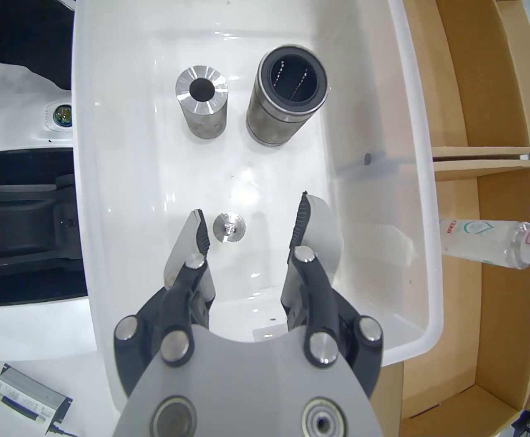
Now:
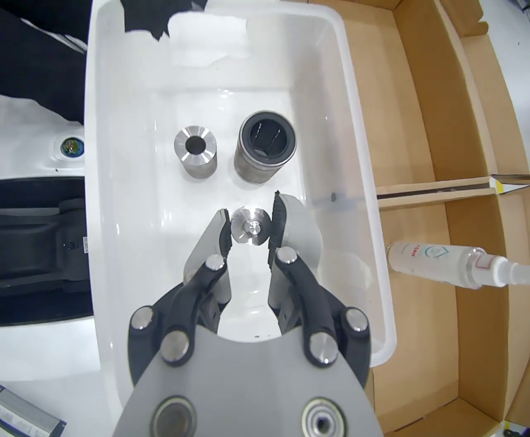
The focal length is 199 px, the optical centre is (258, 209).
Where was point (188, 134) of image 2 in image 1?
[193, 75]
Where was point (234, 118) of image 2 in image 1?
[247, 68]
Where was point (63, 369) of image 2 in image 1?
[65, 349]
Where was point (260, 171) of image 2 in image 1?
[282, 123]
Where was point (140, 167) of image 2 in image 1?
[136, 123]
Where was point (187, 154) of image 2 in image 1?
[191, 101]
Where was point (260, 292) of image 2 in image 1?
[275, 270]
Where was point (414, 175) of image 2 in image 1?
[448, 145]
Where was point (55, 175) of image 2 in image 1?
[48, 146]
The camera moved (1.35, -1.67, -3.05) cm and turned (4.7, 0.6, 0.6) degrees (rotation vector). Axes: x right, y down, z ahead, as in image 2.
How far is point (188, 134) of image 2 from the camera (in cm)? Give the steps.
Same point in image 1: (193, 75)
Lens distortion: small
Without the rotation = (193, 75) rotated by (-4.7, -0.6, -0.6) degrees = (193, 98)
Disparity in y = 98 - 134 = -36 px
Pixels from centre = 98 - 209 = -111 px
Depth = (focal length · move down - pixels from centre · move ahead) / disparity = (199 · (-1.67) - (-111) · (-3.05)) / (-36) = (-332.33 - 338.55) / (-36) = -670.88 / (-36) = 18.6 cm
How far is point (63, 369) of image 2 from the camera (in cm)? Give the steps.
Same point in image 1: (65, 349)
Lens distortion: too large to triangulate
Depth by eye ≈ 37.3 cm
